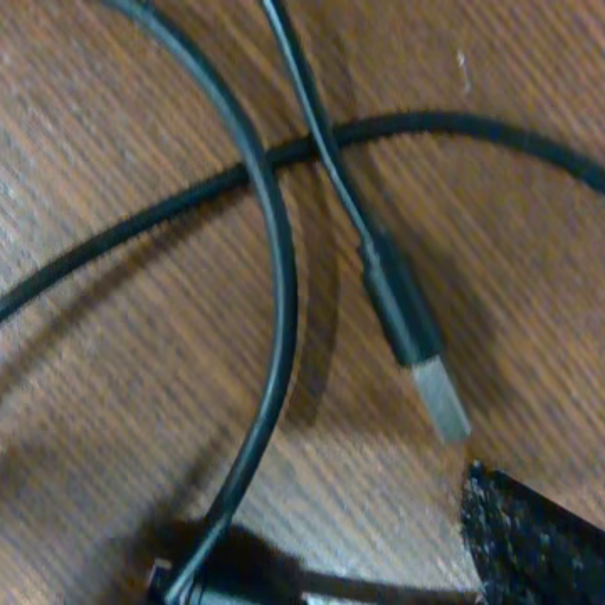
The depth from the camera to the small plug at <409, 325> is 89 mm.
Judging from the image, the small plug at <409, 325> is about 39 mm long.
